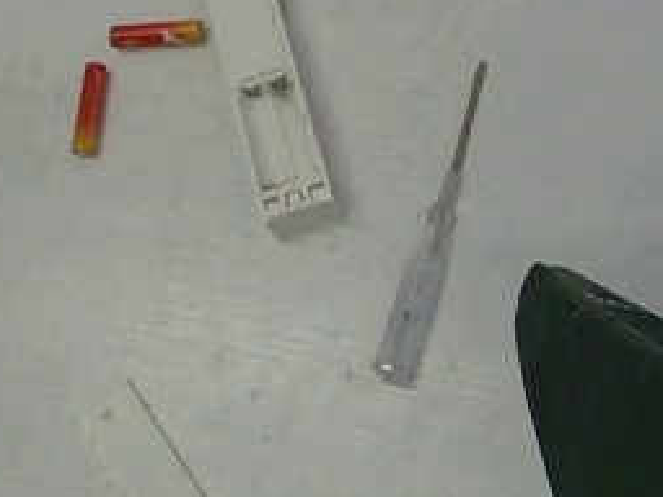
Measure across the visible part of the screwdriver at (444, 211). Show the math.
Real size ≈ 12.6 cm
Edges: (391, 381), (484, 85)
Size in pixels = sqrt((484 - 391)^2 + (381 - 85)^2) = 310 px
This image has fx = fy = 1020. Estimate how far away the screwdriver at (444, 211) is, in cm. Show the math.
Distance from the camera = focal length * real size / size in pixels = 1020 * 12.6 / 310 = 41.5 cm
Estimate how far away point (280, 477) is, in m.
0.385
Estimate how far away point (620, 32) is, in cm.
40.9
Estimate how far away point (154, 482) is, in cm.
39.6
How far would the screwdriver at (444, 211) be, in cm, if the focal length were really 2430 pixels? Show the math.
Distance from the camera = focal length * real size / size in pixels = 2430 * 12.6 / 310 = 98.8 cm
